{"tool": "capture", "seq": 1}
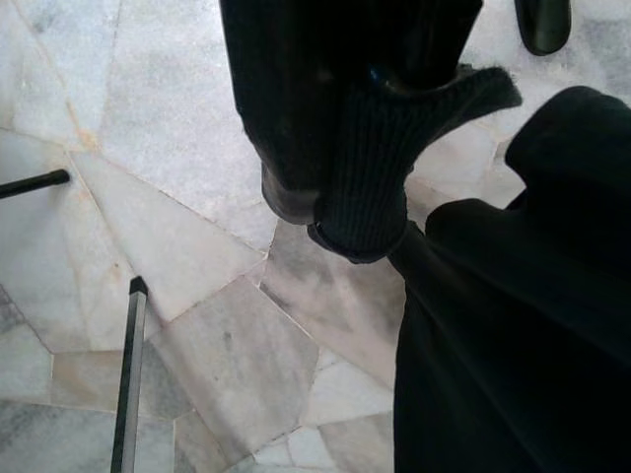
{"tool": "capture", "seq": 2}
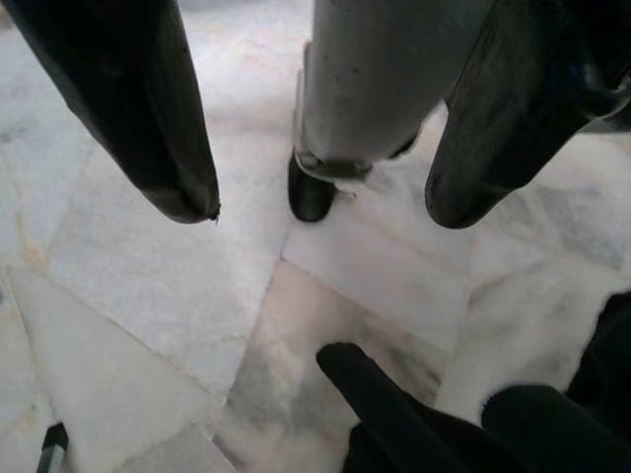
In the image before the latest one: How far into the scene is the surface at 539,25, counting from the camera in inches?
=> 22.2
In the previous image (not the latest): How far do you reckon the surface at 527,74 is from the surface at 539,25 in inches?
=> 2.6
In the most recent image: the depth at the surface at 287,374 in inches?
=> 23.3
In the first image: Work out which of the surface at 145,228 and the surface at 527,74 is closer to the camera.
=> surface at 527,74
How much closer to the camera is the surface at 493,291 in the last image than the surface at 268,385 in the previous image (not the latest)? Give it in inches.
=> 4.7
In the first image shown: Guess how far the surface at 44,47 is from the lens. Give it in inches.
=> 24.4
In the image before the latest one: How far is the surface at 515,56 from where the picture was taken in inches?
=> 23.0
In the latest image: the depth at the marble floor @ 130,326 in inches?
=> 22.9
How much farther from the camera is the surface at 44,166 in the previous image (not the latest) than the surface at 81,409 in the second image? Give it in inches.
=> 3.7
